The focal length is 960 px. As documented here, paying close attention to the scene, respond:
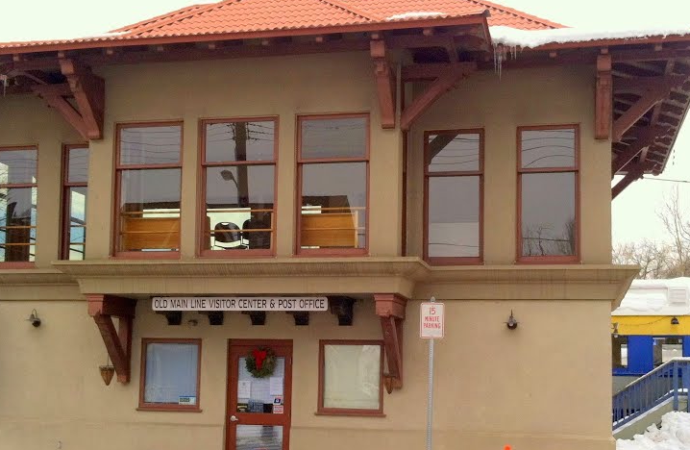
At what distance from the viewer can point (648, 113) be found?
57.4 feet

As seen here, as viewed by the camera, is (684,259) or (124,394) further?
(684,259)

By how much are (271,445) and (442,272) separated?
403 cm

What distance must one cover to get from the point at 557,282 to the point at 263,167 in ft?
16.4

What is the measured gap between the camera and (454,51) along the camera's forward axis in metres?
14.4

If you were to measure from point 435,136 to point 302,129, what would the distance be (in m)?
2.24

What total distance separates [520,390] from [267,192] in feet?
16.7

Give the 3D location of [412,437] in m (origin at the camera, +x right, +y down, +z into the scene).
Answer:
(1.07, 3.37, 15.07)

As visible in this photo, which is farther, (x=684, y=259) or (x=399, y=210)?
(x=684, y=259)

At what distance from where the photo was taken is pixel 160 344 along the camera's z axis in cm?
1632

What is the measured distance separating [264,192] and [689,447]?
9433 mm

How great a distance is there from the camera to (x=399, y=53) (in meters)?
15.0

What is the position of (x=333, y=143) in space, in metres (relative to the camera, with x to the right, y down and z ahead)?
(-0.18, -1.30, 15.35)

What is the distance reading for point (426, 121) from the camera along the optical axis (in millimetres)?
15817

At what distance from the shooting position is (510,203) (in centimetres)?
1533

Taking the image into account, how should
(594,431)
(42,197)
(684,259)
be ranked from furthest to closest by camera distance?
(684,259), (42,197), (594,431)

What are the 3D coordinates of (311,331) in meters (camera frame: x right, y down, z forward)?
(-0.55, 1.75, 15.68)

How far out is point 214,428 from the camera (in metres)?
15.7

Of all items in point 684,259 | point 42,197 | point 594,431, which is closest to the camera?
point 594,431

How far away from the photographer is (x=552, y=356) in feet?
49.0

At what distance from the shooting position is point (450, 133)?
15848mm

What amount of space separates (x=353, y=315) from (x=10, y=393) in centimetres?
646
